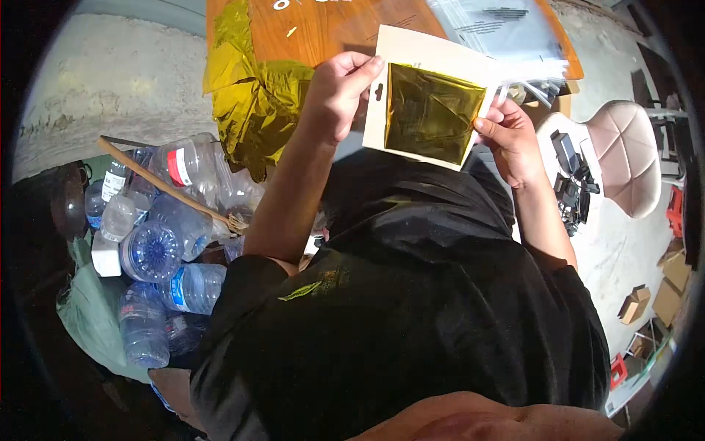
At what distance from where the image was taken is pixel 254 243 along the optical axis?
0.340 meters

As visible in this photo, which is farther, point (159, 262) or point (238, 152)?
point (159, 262)

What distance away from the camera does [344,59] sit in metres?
0.242

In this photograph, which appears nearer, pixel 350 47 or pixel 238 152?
pixel 350 47

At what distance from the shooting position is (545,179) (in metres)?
0.241

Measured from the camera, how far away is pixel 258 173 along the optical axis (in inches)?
17.27

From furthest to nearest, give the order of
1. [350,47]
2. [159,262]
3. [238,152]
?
[159,262]
[238,152]
[350,47]

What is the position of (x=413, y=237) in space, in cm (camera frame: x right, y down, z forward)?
(7.2, 3.1, 27.5)

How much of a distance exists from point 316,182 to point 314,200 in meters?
0.032

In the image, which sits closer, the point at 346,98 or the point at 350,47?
the point at 346,98

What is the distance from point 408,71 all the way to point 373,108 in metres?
0.077

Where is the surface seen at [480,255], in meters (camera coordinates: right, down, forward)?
(0.148, 0.051, 0.237)

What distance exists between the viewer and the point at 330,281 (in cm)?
22.5

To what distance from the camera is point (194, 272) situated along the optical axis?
77.1 centimetres

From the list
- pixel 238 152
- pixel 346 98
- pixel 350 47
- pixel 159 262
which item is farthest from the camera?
pixel 159 262

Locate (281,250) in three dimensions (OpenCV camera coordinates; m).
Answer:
(-0.123, 0.062, 0.354)

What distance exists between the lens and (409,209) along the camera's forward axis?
0.962 feet

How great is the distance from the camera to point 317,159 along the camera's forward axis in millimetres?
289

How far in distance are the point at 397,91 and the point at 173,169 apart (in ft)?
3.239

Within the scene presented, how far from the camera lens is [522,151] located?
233mm

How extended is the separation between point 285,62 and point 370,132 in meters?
0.246

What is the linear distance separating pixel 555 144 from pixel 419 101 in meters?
0.609

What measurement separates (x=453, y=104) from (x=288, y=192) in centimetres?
25.2
